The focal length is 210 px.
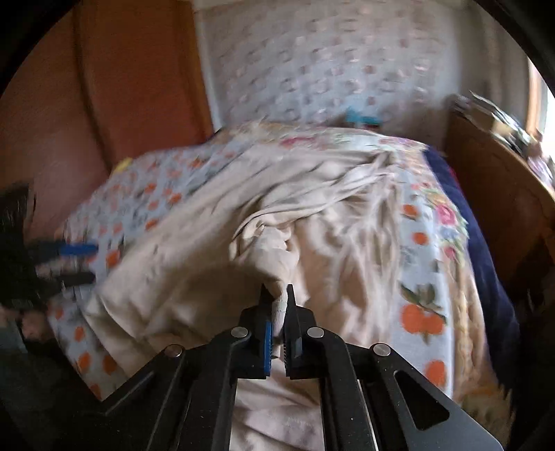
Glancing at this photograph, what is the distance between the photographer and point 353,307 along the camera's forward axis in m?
0.149

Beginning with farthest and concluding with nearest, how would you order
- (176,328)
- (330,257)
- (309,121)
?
(309,121) → (330,257) → (176,328)

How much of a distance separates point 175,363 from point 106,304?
163 millimetres

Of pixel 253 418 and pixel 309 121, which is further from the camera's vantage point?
pixel 309 121

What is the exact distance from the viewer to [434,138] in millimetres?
1341

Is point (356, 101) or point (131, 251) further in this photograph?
point (356, 101)

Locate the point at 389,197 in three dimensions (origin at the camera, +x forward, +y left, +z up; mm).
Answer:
(265, -157, 54)

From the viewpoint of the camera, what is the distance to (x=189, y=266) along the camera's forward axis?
0.197 metres

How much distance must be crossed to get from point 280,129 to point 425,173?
0.889 metres

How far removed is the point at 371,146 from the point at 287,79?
3.560ft

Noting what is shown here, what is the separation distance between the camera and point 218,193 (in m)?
0.284

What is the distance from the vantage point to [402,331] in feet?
0.470

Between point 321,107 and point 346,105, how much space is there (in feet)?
0.702

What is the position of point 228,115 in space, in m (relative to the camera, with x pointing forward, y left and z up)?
(1.888, 0.467, 1.215)

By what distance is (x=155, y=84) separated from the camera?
78.2 centimetres

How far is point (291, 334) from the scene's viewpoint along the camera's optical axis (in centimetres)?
7.9

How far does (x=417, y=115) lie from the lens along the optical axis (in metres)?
1.286
